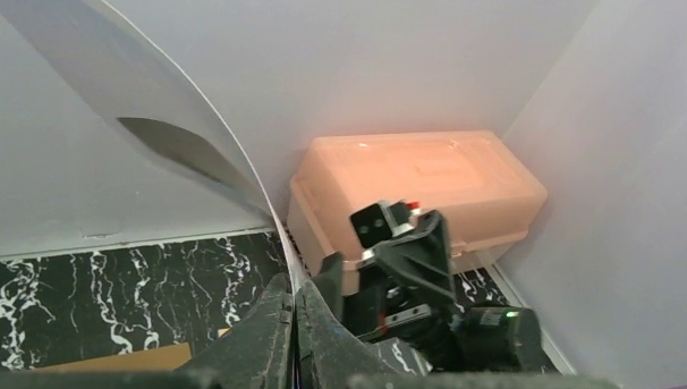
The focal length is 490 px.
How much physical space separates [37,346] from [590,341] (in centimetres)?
91.2

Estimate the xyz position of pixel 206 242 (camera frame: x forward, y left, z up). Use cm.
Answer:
(85.0, 24.3, -8.5)

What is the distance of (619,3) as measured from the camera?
84.4 cm

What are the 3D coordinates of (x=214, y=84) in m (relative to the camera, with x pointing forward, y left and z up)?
(0.690, 0.183, 0.155)

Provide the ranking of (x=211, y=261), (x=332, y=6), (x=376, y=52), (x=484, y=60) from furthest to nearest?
(x=484, y=60) → (x=211, y=261) → (x=376, y=52) → (x=332, y=6)

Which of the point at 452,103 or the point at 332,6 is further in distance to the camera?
the point at 452,103

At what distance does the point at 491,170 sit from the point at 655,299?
0.33m

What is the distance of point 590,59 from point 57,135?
0.86 metres

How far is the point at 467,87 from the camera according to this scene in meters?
0.91

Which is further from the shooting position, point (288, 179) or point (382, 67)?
point (288, 179)

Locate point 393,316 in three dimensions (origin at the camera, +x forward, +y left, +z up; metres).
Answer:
(0.416, -0.042, -0.104)

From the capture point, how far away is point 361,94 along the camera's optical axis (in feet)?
2.67

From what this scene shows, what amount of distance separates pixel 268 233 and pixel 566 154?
22.37 inches

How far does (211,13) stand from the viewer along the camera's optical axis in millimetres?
623

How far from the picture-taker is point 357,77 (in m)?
0.79

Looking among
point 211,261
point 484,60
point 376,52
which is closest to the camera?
point 376,52

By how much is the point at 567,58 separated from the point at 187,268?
768mm

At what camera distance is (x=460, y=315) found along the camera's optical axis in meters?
0.46

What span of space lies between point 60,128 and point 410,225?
48.3 cm

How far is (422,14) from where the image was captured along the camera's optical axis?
75.9 cm

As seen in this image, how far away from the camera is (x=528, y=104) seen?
3.293 feet

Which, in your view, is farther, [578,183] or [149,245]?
[578,183]

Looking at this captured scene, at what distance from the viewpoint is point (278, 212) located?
36.10 inches
